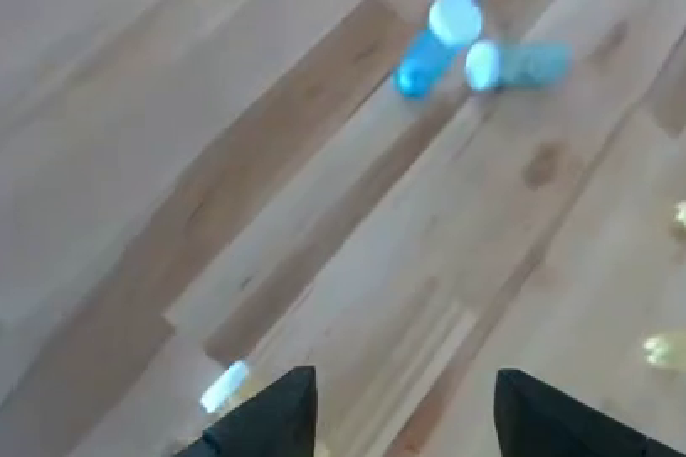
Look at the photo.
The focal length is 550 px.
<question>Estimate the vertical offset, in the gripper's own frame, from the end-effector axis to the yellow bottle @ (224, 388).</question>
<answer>Down: 83 mm.</answer>
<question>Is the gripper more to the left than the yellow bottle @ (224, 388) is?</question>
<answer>No.</answer>
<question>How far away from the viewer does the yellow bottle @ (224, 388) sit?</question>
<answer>279 mm.</answer>
